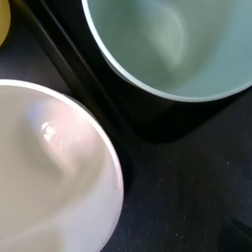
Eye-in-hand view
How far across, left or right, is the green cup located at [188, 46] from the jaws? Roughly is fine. 5 cm to the right.
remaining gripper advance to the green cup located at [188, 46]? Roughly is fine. 9 cm.
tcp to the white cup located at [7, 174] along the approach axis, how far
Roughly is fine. 5 cm.
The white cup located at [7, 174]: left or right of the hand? Left.
